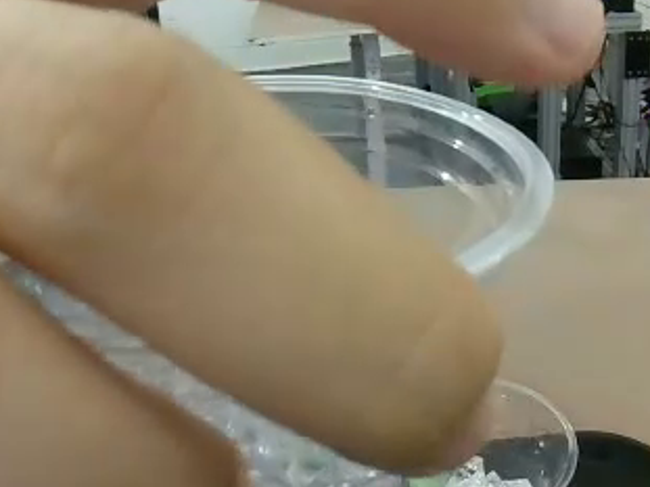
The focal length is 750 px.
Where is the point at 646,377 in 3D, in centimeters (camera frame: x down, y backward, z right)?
(9.3, -49.5, 22.8)

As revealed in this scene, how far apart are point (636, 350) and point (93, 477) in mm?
528

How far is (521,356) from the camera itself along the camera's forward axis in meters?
0.527

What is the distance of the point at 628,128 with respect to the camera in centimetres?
241.0

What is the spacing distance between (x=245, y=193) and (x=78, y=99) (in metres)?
0.015

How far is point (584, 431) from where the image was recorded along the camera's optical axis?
1.435 ft

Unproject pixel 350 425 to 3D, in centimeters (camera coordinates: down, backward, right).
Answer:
(1.5, -6.1, 0.2)

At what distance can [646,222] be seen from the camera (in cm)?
69.0

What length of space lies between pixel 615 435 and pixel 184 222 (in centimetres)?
43.2

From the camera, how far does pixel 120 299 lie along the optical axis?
59 mm

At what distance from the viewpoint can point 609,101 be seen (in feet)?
7.891

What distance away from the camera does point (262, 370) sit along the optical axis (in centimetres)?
5.9

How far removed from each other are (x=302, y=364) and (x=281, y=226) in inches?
0.43

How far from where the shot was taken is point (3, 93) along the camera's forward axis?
5.4 cm

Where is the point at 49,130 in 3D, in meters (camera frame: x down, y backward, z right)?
(-0.009, -0.054, -0.021)

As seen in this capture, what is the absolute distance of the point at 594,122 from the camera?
2.490 meters
